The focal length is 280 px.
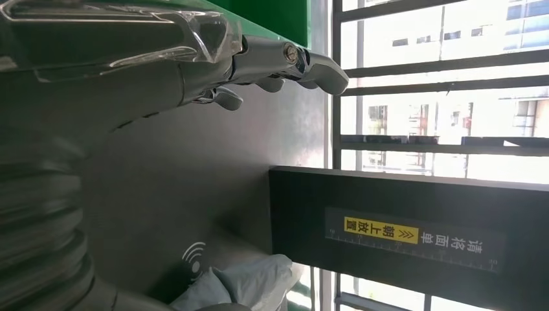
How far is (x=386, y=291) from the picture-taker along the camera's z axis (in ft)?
4.318
